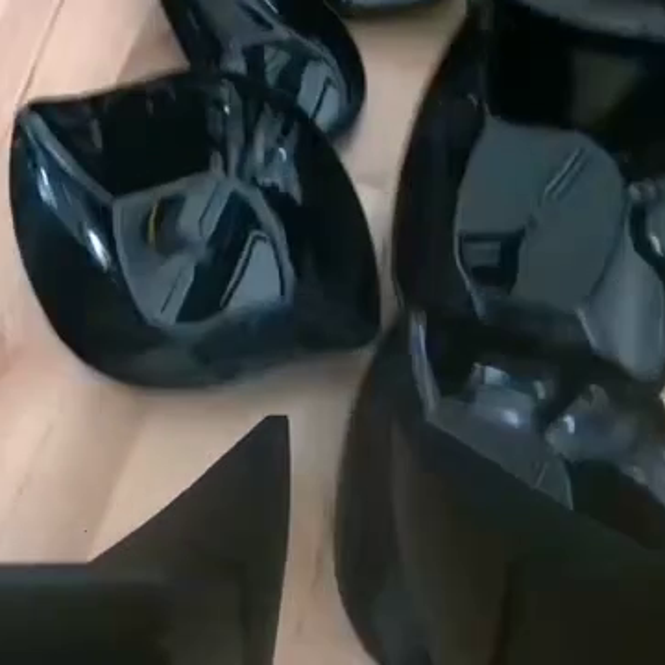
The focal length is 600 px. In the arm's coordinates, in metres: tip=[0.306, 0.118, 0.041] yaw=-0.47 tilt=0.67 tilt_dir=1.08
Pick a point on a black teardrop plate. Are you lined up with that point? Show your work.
Black teardrop plate: pixel (193, 237)
Spot straight below the gripper: (323, 468)
Error right in the image ≈ -0.033 m
Error up in the image ≈ 0.050 m
Image right, in the arm's axes = (cos(yaw), sin(yaw)) = (cos(-0.47), sin(-0.47)) = (0.892, -0.453)
Image up, in the arm's axes = (-sin(yaw), cos(yaw)) = (0.453, 0.892)
Move = error right × image right + error up × image up = -0.033 × (0.892, -0.453) + 0.050 × (0.453, 0.892) = (-0.007, 0.060) m
Goal = tip + move = (0.306, 0.118) + (-0.007, 0.060) = (0.299, 0.178) m
Distance to move = √((-0.007)² + 0.060²) = 0.060 m
Lined up (within 0.02 m)? 0.060 ≥ 0.02, so no
